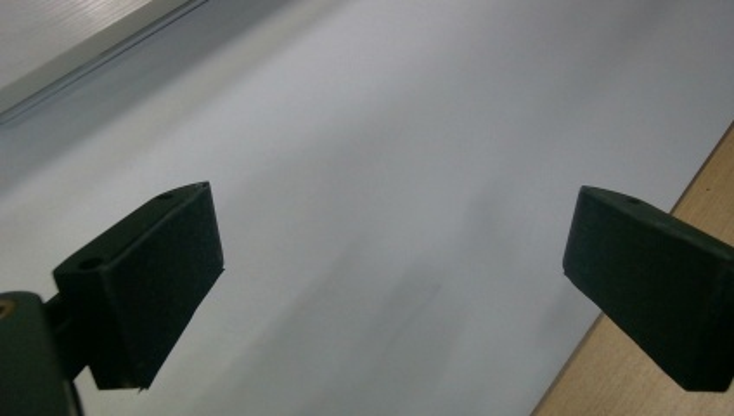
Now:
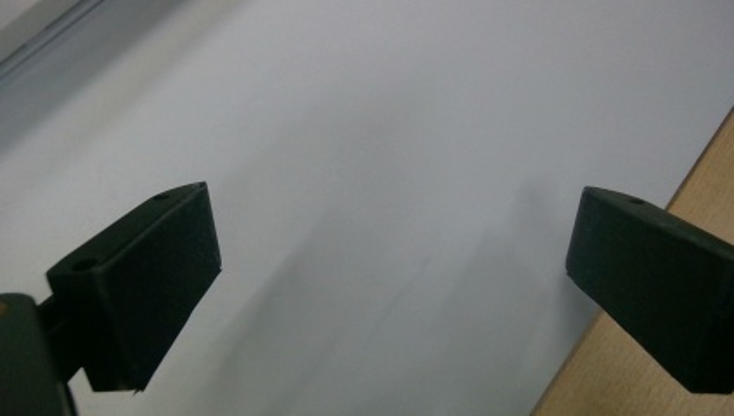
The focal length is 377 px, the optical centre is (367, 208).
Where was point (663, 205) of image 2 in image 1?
hidden
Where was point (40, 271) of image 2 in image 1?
hidden
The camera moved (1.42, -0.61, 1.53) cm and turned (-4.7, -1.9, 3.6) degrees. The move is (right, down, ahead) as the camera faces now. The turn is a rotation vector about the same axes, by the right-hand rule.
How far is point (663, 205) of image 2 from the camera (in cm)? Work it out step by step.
Same point in image 1: hidden, so can't triangulate
Depth: about 11.4 cm
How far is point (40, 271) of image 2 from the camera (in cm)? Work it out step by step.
Same point in image 1: hidden, so can't triangulate
Depth: about 13.3 cm
